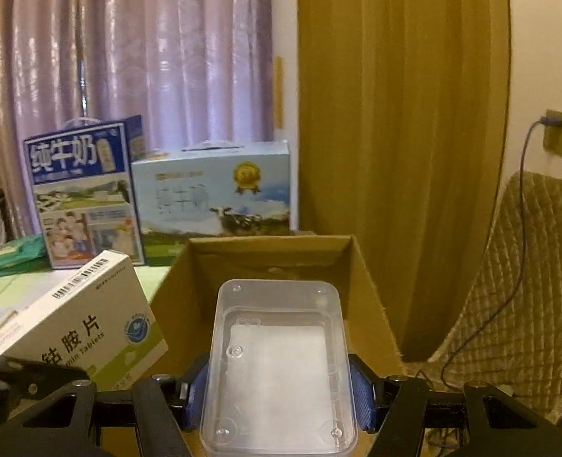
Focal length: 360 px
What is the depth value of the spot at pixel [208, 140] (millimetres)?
about 1508 mm
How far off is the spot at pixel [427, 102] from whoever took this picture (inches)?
about 27.8 in
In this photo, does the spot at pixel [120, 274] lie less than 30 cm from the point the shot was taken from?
yes
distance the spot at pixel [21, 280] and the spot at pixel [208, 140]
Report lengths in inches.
about 40.9 in
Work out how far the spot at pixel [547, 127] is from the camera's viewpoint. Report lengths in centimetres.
about 58.4 cm
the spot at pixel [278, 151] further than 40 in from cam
no
